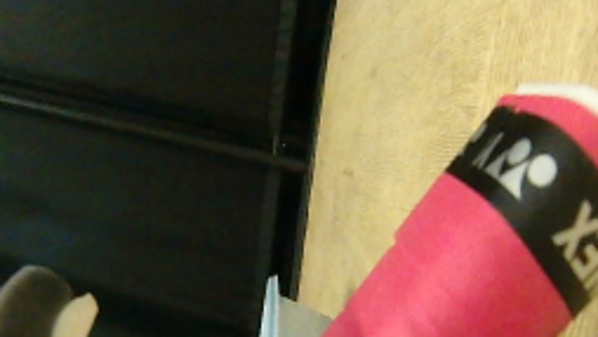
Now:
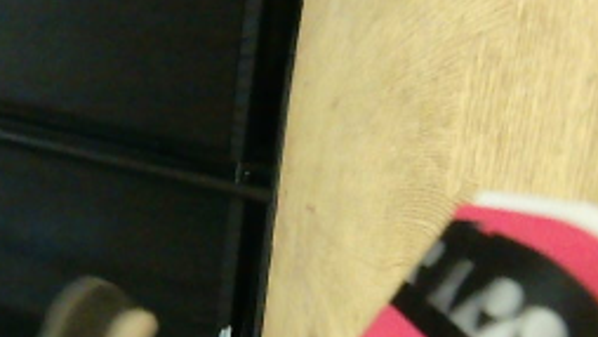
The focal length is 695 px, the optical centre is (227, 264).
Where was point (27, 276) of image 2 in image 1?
[73, 242]
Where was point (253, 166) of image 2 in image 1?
[289, 138]
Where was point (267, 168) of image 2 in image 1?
[303, 141]
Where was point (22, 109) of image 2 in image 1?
[69, 82]
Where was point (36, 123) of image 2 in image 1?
[83, 96]
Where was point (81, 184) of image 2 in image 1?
[124, 155]
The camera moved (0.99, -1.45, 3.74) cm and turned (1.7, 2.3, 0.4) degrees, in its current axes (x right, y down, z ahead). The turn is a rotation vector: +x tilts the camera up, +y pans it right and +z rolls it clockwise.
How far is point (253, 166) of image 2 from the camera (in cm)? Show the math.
Same point in image 1: (289, 138)
Lens distortion: small
Corrected for the turn = (289, 138) rotated by (-1.7, -2.3, -0.4) degrees = (260, 159)
Parallax in x = 260 - 253 = 7 px, too small to triangulate
Estimated depth ≈ 78.2 cm
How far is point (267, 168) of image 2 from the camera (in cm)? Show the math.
Same point in image 1: (303, 141)
Lens distortion: small
Corrected for the turn = (303, 141) rotated by (-1.7, -2.3, -0.4) degrees = (274, 162)
Parallax in x = 274 - 267 = 7 px, too small to triangulate
Estimated depth ≈ 78.6 cm
